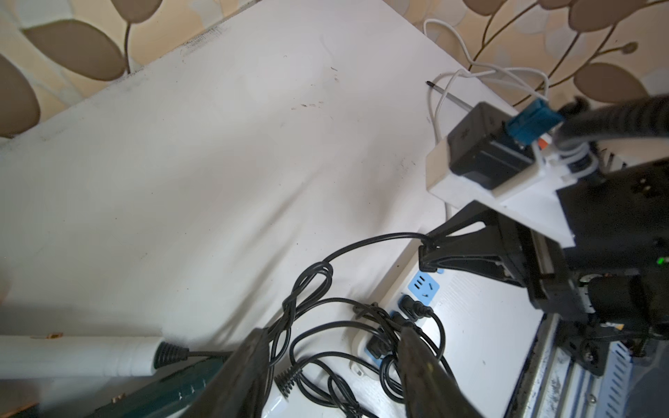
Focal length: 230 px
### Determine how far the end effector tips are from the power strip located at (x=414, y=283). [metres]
Distance is 0.239 m.

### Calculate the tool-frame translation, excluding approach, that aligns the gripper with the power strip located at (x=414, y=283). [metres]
Move 0.107 m right and 0.132 m down.

